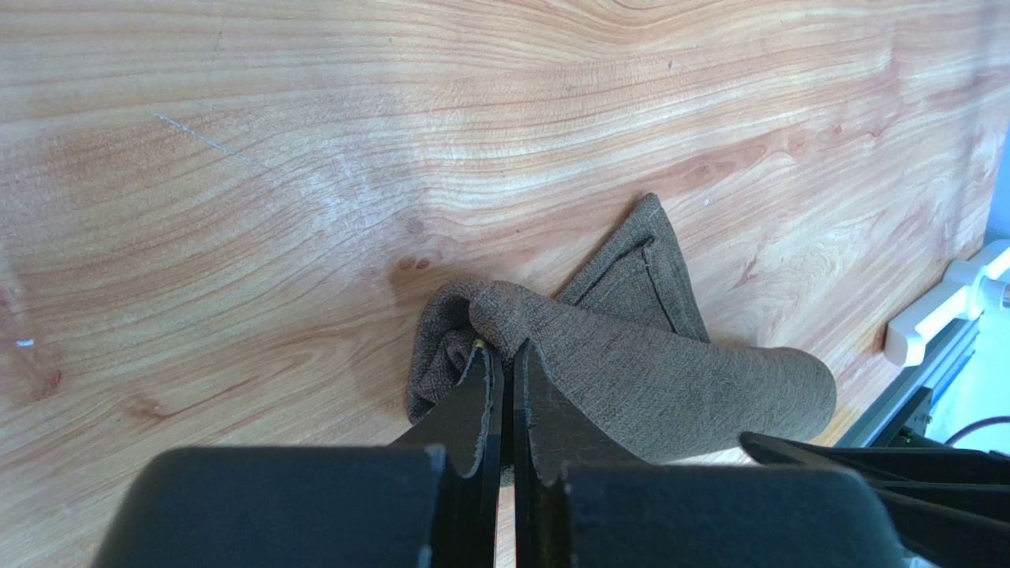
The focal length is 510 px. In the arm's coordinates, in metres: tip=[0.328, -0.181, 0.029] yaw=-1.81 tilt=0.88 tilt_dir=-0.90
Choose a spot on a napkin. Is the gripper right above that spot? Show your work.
Napkin: at (663, 379)
Where the gripper would land: (468, 334)
Offset right in the picture ≈ 0.079 m
Offset up in the picture ≈ -0.029 m
Picture right, in the arm's axes = (cos(yaw), sin(yaw)) = (cos(-1.81), sin(-1.81)) = (-0.237, -0.972)
Picture up, in the arm's axes = (-sin(yaw), cos(yaw)) = (0.972, -0.237)
Move = offset right × picture right + offset up × picture up = 0.079 × (-0.237, -0.972) + (-0.029) × (0.972, -0.237) = (-0.047, -0.070) m
Goal = tip + move = (0.328, -0.181) + (-0.047, -0.070) = (0.281, -0.251) m
Length of the move = √((-0.047)² + (-0.070)²) = 0.084 m
Lined up (within 0.02 m)? 0.084 ≥ 0.02, so no
